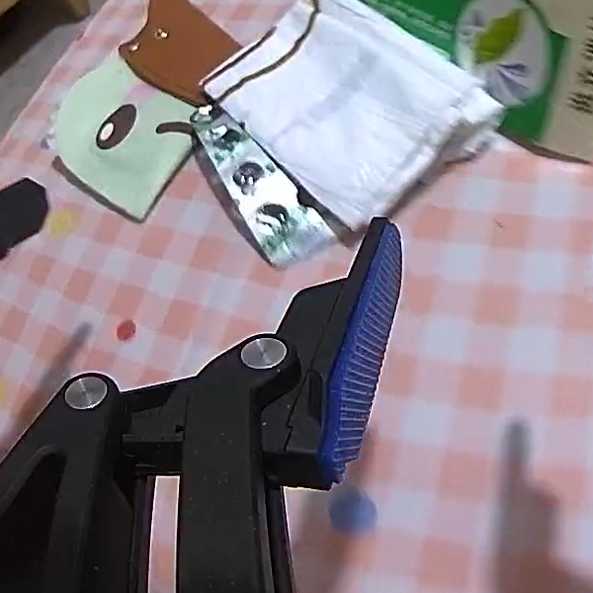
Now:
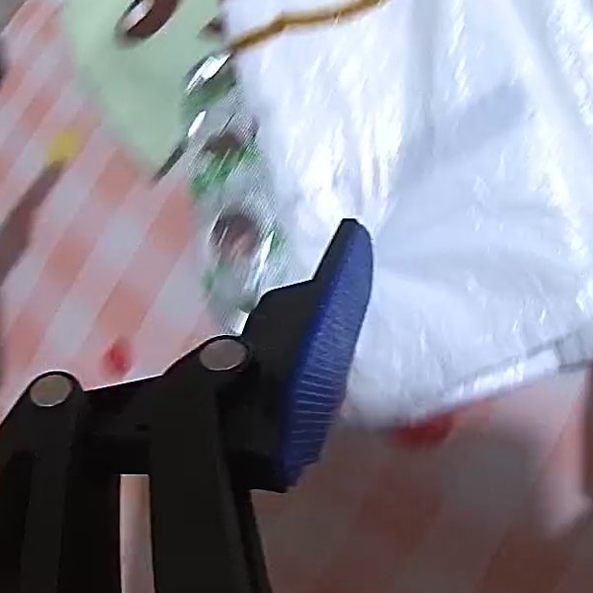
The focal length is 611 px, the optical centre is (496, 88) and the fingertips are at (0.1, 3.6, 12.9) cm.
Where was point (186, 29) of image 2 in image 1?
[144, 131]
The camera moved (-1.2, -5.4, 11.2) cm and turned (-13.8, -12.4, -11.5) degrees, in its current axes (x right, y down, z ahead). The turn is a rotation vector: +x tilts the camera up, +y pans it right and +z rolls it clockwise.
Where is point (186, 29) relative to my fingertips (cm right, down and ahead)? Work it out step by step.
Match in image 1: (144, 131)
Lens distortion: too large to triangulate
Depth ~ 16.7 cm
Right of the camera ~ -9.4 cm
Down from the camera ~ -1.8 cm
From the fingertips = (right, down, depth) - fingertips = (-9.4, -1.8, 16.7) - (0.1, 3.6, 12.9) = (-9.5, -5.4, 3.8) cm
Would the fingertips close on that exact spot? no
